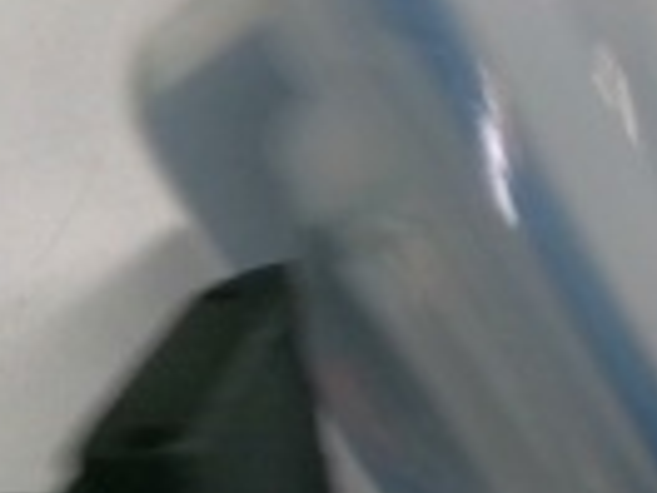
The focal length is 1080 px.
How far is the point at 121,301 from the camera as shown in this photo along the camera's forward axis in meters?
0.136

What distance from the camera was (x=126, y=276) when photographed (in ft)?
0.453

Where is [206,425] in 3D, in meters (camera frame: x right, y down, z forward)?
(-0.008, 0.012, 0.077)

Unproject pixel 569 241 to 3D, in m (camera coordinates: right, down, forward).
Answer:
(0.021, 0.000, 0.091)

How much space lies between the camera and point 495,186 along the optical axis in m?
0.090

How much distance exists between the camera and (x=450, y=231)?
87 mm

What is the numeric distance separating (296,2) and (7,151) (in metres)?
0.066

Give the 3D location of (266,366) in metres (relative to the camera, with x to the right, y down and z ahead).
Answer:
(-0.005, 0.010, 0.089)

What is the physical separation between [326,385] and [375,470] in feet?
0.035

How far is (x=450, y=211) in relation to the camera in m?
0.087

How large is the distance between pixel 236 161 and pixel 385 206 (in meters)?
0.017

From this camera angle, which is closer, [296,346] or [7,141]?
[296,346]

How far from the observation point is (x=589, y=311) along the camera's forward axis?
9.1cm

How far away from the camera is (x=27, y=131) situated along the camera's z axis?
146 mm

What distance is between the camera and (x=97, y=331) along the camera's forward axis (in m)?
0.133

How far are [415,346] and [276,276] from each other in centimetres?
1.6

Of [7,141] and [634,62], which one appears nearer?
[634,62]

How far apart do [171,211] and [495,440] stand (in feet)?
0.219

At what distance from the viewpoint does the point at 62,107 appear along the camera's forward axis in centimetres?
14.9

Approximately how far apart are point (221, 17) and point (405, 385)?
3.5 centimetres
